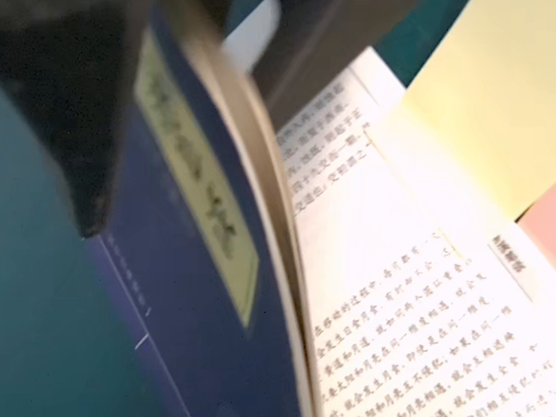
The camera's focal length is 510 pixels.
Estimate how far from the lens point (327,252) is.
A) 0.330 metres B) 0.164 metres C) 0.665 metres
B)
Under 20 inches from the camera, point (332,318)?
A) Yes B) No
A)
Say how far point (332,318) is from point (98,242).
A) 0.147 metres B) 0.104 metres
B)
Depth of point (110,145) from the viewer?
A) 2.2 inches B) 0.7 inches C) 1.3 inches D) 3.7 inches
D)
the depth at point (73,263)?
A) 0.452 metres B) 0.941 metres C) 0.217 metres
C)
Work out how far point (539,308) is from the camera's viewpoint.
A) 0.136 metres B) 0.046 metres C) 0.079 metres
A)
